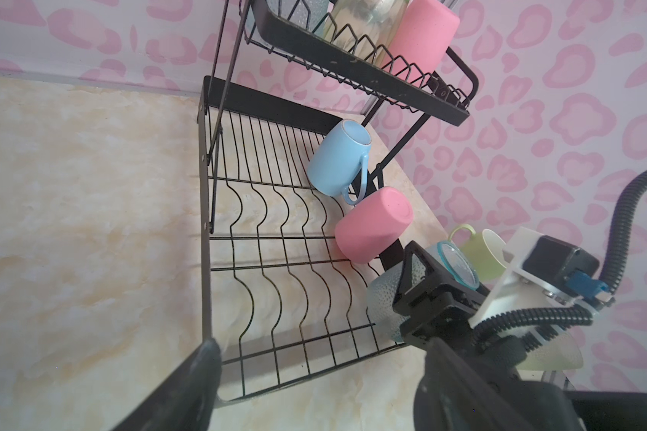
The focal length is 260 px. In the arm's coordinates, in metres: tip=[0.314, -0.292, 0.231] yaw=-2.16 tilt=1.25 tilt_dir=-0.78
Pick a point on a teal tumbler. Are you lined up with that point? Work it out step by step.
Teal tumbler: pixel (384, 295)
Spot straight below the gripper: (208, 413)
Error right in the picture ~ 0.157 m
Error up in the picture ~ 0.105 m
Picture right, in the arm's axes = (cos(yaw), sin(yaw)) = (cos(-2.16), sin(-2.16)) = (-0.556, -0.831)
Picture up, in the arm's axes = (-sin(yaw), cos(yaw)) = (0.831, -0.556)
Move = error right * picture right + error up * picture up = 0.157 * (-0.556, -0.831) + 0.105 * (0.831, -0.556) = (0.000, -0.189) m
Goal = tip + move = (0.314, -0.292) + (0.000, -0.189) = (0.314, -0.481) m
Length of the move = sqrt(0.000**2 + (-0.189)**2) = 0.189 m
Lined up (within 0.02 m)? 0.189 >= 0.02, so no
